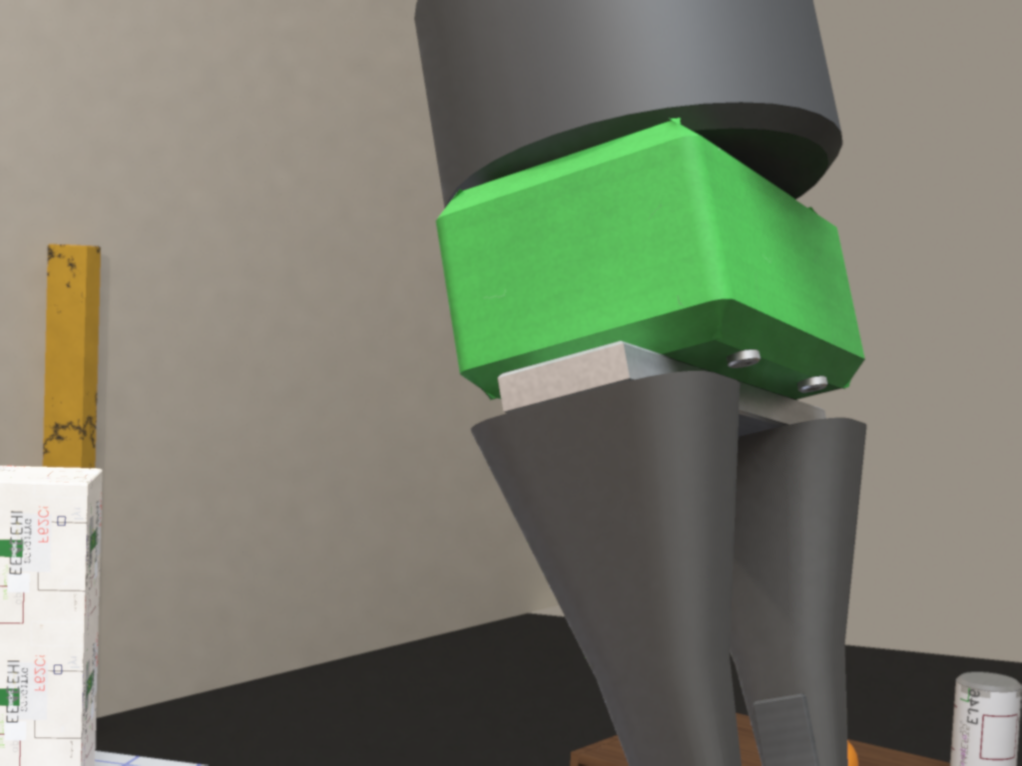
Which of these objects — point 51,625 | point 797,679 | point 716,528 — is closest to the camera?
point 716,528

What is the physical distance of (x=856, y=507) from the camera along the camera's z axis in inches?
11.54

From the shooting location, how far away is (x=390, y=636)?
4871 millimetres

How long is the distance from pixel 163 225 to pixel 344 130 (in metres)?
0.698

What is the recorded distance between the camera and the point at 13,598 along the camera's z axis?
0.883 m

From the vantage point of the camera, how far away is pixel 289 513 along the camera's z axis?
449.1cm

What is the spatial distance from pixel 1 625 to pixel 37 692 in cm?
4.1

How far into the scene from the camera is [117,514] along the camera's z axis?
4.016 m

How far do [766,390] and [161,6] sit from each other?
12.878 ft

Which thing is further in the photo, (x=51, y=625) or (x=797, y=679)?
(x=51, y=625)

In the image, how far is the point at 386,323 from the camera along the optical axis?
474.1cm

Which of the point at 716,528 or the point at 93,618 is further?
the point at 93,618

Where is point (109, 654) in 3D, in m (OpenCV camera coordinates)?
(-0.983, 0.666, 4.033)

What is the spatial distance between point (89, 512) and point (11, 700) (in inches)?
4.29

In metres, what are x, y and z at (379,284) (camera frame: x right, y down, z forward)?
(-0.375, -0.281, 4.703)

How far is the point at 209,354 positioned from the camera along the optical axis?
420.9 cm

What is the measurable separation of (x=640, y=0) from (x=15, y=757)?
2.453 feet

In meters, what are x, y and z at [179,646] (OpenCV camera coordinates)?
(-0.848, 0.675, 4.212)

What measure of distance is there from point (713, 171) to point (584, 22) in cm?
3.2

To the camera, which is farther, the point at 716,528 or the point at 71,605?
the point at 71,605

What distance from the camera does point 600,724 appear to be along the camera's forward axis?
163.65 inches

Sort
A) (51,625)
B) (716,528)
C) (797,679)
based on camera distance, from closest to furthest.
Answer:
(716,528), (797,679), (51,625)

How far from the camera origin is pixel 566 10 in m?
0.253
